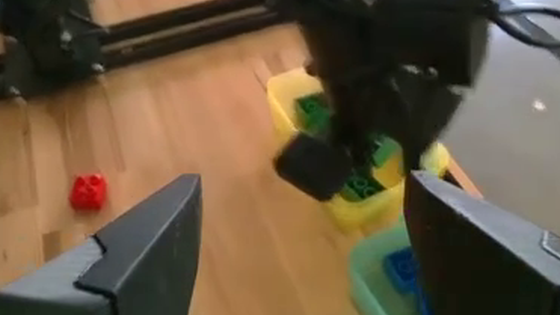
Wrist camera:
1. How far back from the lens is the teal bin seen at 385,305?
The depth is 46.0 cm.
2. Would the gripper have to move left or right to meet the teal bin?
Confirmed: right.
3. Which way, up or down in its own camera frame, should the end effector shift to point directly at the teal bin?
Down, in the camera frame.
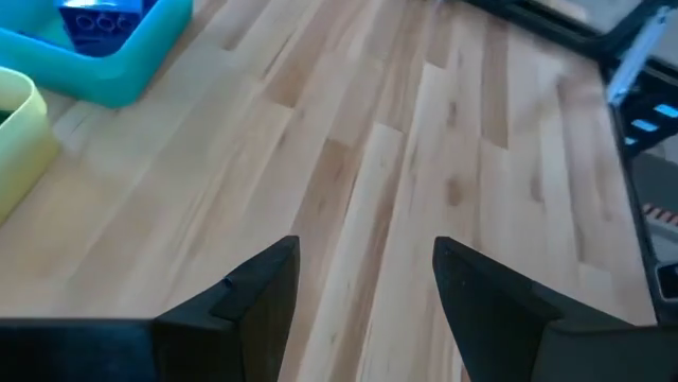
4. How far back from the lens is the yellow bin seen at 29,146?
The depth is 24.2 cm.
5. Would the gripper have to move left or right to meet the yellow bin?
Confirmed: left.
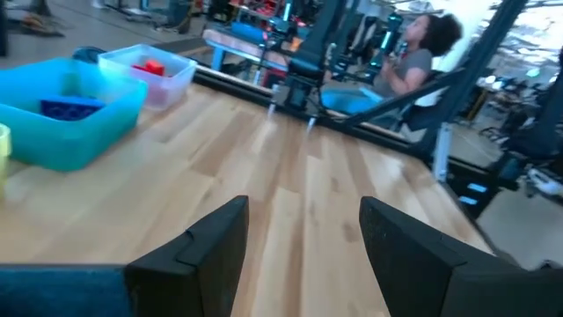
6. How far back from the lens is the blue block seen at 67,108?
The depth is 33.6 cm.
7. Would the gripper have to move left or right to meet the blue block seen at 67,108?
Confirmed: left.
